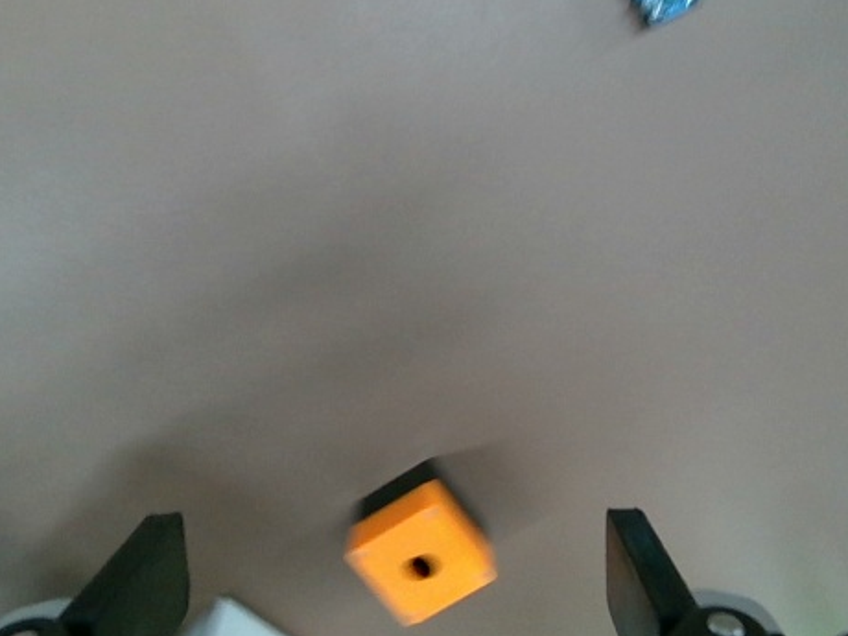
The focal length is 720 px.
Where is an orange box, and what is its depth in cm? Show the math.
Position in the image: (421, 552)
Opposite edges: (377, 490), (453, 604)
Size in the image = √((453 − 377)² + (604 − 490)²) = 137 px
Real size ≈ 10.0 cm
Distance from the camera = focal length × real size / size in the image = 720 × 10.0 / 137 = 52.6 cm
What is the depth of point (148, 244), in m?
0.50
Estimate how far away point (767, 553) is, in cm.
58.7
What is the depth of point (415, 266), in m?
0.51
